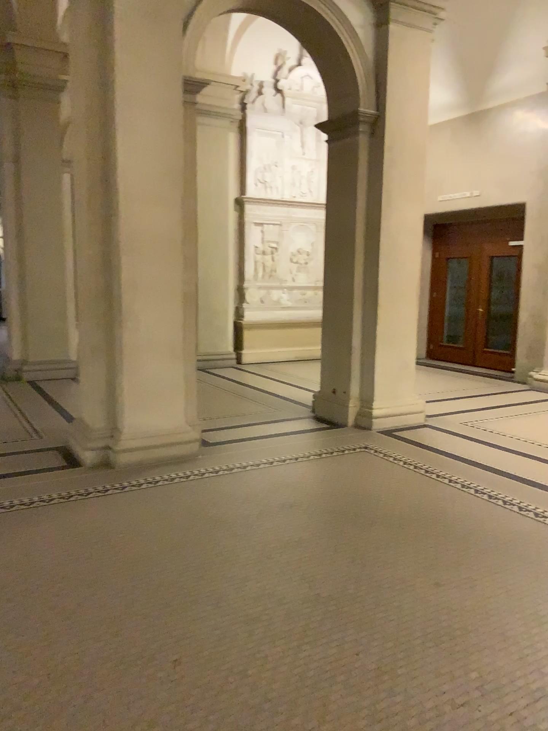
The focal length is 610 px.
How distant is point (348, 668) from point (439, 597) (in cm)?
75

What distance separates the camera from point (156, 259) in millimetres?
4887

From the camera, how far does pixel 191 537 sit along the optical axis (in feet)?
11.8

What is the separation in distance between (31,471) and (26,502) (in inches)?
23.2

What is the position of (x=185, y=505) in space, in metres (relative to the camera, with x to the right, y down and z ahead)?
(-0.59, 0.99, 4.08)

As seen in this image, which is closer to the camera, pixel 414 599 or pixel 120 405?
pixel 414 599

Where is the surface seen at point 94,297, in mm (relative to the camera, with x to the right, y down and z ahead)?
(-1453, -492, 4941)

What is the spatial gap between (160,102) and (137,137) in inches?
13.2

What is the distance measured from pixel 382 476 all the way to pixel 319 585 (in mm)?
1798

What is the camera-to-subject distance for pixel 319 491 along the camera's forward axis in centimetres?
439

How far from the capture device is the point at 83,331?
197 inches

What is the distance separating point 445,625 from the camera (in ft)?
8.88

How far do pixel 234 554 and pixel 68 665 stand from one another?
1.15 m

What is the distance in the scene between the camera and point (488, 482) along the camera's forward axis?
14.9 feet

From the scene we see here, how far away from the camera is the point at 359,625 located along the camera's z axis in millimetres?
2695

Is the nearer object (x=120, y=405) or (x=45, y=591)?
(x=45, y=591)

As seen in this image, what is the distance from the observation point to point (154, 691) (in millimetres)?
2234

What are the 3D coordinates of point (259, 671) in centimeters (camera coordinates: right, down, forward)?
(-5, 122, 237)

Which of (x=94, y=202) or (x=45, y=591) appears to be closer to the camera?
(x=45, y=591)

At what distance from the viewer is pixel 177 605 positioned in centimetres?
283

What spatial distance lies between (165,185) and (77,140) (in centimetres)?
76
